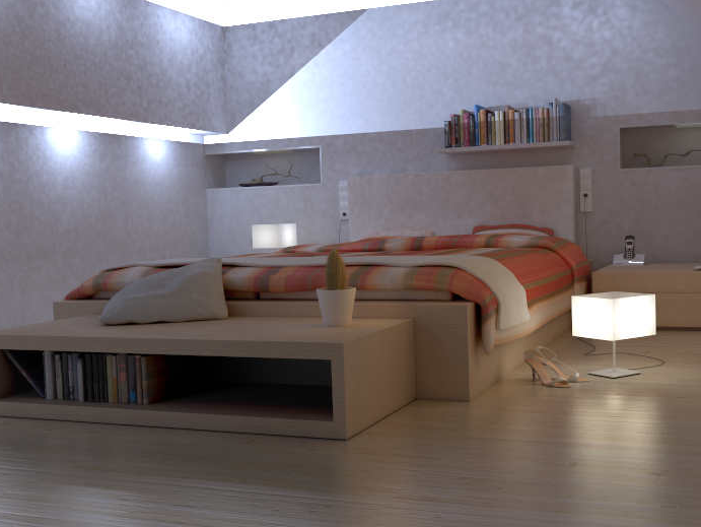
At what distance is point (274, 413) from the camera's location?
2959 mm

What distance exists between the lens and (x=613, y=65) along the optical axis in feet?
19.4

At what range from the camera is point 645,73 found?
19.1 ft

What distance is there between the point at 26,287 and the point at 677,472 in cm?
423

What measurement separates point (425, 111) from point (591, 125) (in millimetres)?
1190

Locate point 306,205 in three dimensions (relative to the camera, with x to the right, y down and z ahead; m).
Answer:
(-0.33, -0.44, 6.90)

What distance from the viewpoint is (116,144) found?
6235 mm

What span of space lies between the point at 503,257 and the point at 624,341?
0.94 meters

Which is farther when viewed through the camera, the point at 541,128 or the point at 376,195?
the point at 376,195

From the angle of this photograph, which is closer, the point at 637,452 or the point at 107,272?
the point at 637,452

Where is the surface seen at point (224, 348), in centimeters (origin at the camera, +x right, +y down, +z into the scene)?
(-41, 28, 295)

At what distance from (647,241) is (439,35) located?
2046 millimetres

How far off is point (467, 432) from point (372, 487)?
0.63m

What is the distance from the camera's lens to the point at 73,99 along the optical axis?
18.1ft

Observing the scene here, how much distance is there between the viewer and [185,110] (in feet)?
21.7

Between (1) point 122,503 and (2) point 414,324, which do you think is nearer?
(1) point 122,503

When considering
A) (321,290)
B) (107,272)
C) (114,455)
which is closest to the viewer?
(114,455)

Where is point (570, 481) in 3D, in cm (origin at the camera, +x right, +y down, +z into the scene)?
(56, 56, 227)

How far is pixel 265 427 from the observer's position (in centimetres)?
291

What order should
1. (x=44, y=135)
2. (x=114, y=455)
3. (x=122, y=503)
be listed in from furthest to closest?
1. (x=44, y=135)
2. (x=114, y=455)
3. (x=122, y=503)

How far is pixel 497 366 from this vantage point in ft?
12.0

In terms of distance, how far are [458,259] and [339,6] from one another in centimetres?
360

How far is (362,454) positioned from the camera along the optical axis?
2.62 m
